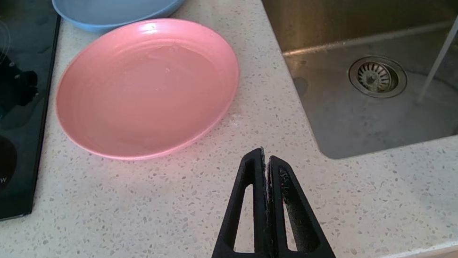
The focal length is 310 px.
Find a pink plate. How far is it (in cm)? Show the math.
Position in the image: (147, 88)
Opposite edges: (60, 124), (234, 54)
Apparent size = sqrt((234 - 60)^2 + (124 - 54)^2) = 188 px
True size: about 19.9 cm
Depth = focal length * true size / apparent size = 310 * 19.9 / 188 = 32.8 cm
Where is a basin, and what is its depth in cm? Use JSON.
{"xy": [361, 45], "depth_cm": 66.9}
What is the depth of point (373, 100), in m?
0.593
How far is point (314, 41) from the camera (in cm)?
67.4
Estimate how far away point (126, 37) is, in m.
0.388
